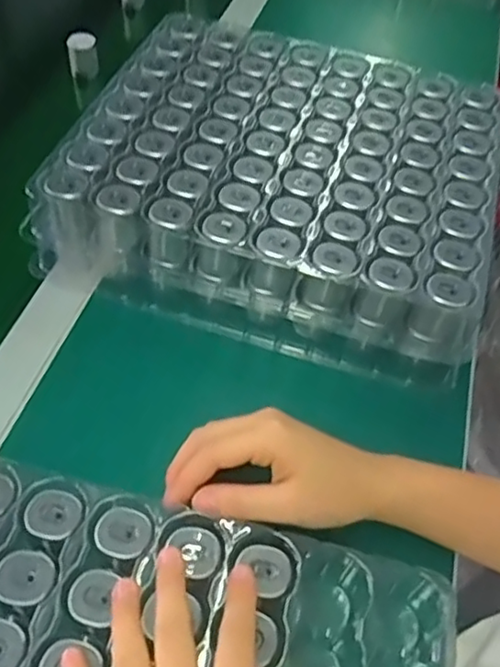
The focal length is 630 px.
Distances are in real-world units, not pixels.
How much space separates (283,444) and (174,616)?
106mm

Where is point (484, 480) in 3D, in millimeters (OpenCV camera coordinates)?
(140, 88, 368)

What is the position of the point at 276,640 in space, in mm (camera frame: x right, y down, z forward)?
(13, 155, 307)

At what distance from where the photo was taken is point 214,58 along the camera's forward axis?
0.595 metres

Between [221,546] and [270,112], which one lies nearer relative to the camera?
[221,546]

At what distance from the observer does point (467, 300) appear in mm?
417

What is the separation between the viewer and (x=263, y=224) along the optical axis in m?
0.451

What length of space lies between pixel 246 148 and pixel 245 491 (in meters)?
0.285

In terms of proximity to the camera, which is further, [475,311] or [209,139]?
[209,139]

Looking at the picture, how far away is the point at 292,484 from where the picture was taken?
34.6 centimetres

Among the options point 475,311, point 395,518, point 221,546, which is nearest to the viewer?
point 221,546

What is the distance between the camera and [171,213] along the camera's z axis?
0.449 m

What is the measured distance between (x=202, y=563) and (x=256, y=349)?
0.623 feet

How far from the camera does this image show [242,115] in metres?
0.537

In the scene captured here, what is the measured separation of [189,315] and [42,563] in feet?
0.724

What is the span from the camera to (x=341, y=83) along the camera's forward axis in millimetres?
585

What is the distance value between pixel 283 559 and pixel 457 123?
16.30 inches

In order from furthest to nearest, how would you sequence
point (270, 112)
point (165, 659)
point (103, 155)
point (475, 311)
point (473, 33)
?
1. point (473, 33)
2. point (270, 112)
3. point (103, 155)
4. point (475, 311)
5. point (165, 659)

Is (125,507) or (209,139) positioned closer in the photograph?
(125,507)

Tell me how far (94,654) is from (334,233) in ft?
1.008

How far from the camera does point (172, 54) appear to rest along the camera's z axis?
0.600 m

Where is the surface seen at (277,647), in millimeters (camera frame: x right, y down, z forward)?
(14, 157, 305)

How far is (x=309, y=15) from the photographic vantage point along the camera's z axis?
104.2 centimetres
